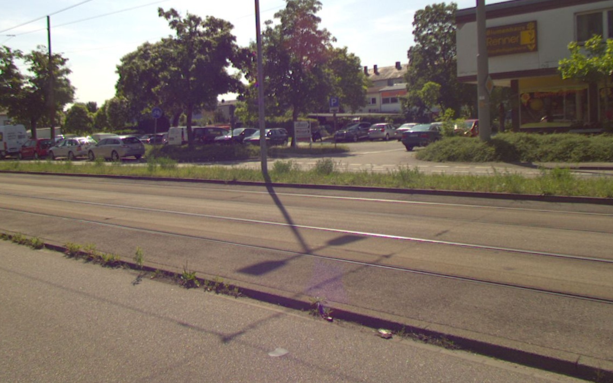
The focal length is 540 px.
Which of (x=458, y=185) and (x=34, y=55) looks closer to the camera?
(x=458, y=185)

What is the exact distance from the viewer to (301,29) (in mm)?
33597

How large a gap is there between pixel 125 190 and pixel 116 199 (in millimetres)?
2370

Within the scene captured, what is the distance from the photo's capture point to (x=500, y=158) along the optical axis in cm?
2016

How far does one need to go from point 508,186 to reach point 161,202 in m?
7.14

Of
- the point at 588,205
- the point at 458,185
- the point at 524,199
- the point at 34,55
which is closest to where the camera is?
the point at 588,205

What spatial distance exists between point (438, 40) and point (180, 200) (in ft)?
165

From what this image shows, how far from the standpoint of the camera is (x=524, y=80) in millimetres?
28606

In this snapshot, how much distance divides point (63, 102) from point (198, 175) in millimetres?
32508

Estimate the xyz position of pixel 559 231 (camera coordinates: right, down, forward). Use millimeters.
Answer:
(3266, 490, 7471)

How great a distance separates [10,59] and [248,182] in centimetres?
3926

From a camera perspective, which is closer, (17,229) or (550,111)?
(17,229)

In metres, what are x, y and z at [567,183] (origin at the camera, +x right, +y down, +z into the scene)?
(4.69, -0.17, 10.34)

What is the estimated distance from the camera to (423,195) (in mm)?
11265

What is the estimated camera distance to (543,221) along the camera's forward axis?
8386 mm

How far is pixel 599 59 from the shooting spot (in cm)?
2181

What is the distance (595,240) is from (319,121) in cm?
7349

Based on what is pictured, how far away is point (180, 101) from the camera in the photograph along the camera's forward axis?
1233 inches

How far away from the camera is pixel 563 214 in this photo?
8.88m

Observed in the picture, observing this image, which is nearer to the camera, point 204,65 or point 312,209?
point 312,209

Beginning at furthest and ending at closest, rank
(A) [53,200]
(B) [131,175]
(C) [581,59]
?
(C) [581,59], (B) [131,175], (A) [53,200]

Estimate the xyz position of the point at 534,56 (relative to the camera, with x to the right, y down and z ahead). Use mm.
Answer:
(10727, -6276, 26282)

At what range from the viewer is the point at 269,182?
14143mm
